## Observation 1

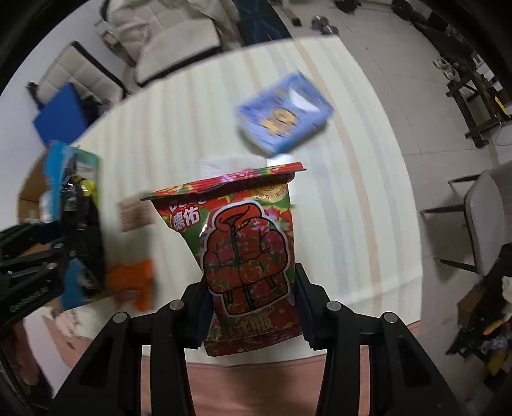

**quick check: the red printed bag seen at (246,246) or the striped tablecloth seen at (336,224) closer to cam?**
The red printed bag.

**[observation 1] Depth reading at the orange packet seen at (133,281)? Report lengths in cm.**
Looks like 27.2 cm.

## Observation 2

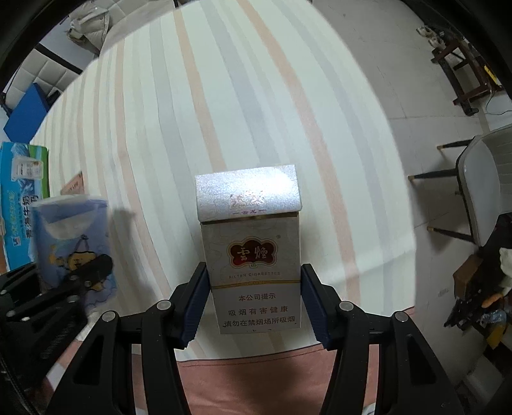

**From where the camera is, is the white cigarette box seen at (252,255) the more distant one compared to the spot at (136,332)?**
yes

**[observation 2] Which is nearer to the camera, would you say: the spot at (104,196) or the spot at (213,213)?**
Going with the spot at (213,213).

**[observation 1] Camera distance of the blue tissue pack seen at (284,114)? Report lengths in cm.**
Looks like 24.1 cm.

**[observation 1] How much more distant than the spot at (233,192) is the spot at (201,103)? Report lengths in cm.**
It's 18.4 cm deeper.

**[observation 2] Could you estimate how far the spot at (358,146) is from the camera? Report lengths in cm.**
I'd say 14.0 cm.

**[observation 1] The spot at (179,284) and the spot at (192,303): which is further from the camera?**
The farther one is the spot at (179,284).

